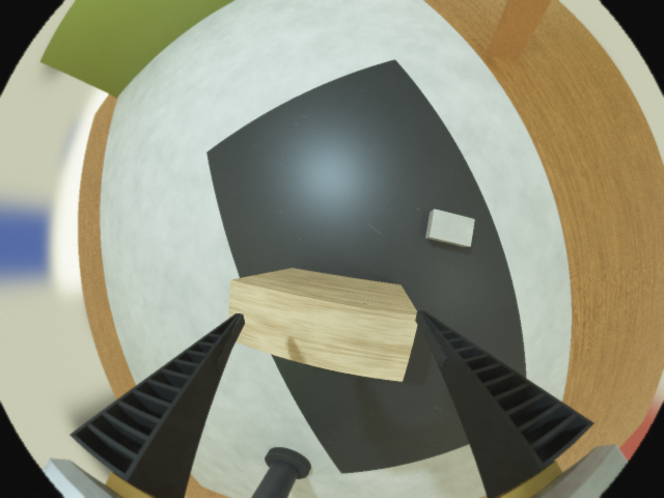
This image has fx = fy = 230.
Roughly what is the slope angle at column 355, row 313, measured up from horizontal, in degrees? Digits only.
0
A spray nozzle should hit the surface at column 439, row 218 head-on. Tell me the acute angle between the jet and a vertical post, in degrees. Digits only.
1
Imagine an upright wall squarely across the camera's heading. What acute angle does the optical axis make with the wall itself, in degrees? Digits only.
12
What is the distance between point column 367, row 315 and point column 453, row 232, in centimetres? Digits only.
16
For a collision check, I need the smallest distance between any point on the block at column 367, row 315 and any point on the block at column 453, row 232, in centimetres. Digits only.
6
